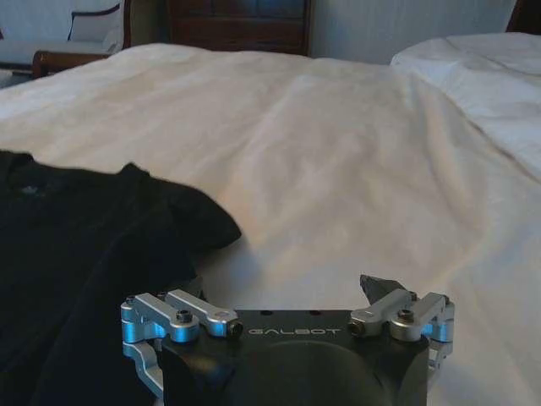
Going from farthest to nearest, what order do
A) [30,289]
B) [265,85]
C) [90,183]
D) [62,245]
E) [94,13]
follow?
1. [94,13]
2. [265,85]
3. [90,183]
4. [62,245]
5. [30,289]

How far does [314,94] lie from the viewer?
696mm

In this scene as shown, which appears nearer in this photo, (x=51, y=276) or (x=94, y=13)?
(x=51, y=276)

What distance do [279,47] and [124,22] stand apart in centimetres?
118.5

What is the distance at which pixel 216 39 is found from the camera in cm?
266.0

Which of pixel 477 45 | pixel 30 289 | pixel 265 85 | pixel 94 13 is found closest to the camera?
pixel 30 289

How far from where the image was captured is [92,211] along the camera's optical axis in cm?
33.5

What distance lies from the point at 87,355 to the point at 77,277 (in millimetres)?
94

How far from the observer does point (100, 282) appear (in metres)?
0.213

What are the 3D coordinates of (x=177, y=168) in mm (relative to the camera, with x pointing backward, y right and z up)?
(-422, -115, 47)

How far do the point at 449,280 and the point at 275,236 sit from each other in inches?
5.95

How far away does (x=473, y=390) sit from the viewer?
0.191 m

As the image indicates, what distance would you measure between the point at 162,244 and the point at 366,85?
70.3cm

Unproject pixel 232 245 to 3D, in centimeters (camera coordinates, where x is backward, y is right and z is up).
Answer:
(-30.5, -3.1, -3.7)

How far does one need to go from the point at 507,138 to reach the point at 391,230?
297mm

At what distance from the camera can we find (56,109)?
58.4 centimetres

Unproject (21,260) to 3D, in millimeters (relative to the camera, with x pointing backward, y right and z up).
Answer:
(-277, -208, -47)

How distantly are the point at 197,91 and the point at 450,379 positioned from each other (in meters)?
0.689

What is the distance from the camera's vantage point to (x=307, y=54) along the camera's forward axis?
2.593 m

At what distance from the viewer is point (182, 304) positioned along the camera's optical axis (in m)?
0.143

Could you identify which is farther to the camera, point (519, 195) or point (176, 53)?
point (176, 53)

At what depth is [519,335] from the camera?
22.6cm

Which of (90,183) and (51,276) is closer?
(51,276)
